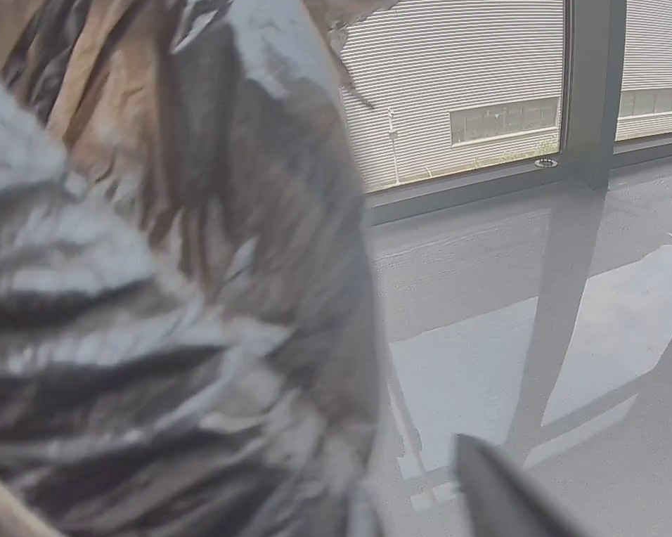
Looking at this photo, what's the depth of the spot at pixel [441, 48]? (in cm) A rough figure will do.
~82 centimeters
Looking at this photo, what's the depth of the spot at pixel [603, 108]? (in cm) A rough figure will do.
~78 centimeters
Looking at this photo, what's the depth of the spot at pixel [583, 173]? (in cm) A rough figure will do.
~94 centimeters
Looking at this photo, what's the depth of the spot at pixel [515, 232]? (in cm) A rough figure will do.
~84 centimeters
